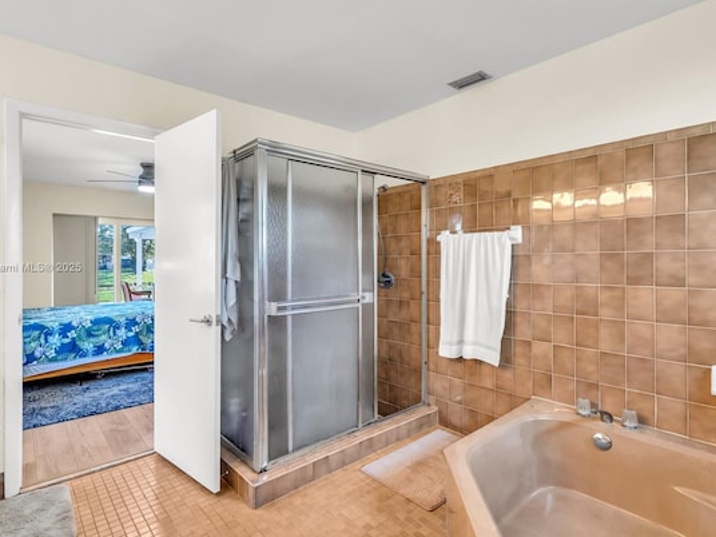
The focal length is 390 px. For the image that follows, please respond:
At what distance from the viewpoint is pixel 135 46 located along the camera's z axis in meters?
2.12

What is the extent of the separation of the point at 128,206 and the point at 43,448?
174 inches

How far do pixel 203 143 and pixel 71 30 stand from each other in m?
0.85

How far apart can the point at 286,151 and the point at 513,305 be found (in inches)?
67.3

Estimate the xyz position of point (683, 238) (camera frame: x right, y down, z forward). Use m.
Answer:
(1.55, -0.14, 1.95)

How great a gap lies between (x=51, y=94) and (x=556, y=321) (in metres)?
3.18

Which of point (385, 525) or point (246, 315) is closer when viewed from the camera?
point (385, 525)

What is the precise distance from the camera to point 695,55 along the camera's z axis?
194 cm

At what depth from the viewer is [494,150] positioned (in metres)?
2.65

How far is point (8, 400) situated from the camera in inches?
78.1

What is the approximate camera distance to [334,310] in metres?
2.51

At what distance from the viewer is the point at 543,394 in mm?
2427

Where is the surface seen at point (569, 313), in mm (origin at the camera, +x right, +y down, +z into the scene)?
(1220, 259, 2323)

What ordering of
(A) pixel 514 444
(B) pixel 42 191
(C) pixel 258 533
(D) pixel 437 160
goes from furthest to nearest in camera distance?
1. (B) pixel 42 191
2. (D) pixel 437 160
3. (A) pixel 514 444
4. (C) pixel 258 533

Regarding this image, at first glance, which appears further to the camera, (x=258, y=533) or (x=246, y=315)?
(x=246, y=315)

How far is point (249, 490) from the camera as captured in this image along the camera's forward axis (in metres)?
1.96

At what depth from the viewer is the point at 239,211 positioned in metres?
2.28

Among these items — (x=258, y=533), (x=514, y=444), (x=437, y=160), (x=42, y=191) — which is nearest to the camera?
(x=258, y=533)

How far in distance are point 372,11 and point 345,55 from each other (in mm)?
409

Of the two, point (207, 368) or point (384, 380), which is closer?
point (207, 368)

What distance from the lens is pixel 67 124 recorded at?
2184mm

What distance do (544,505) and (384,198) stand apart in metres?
2.35

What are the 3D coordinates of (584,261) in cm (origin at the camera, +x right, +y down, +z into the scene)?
(127, -4, 226)
